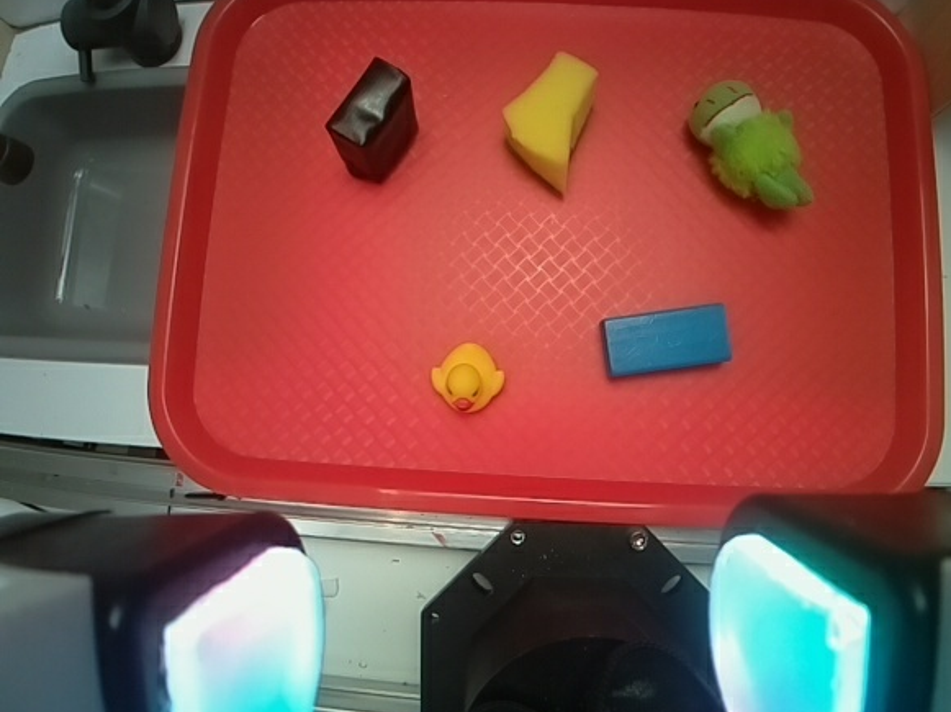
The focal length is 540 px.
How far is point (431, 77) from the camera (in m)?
0.303
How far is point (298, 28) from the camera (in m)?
0.309
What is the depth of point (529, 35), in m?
0.303
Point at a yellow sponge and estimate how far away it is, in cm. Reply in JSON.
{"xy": [554, 120], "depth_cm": 26.6}
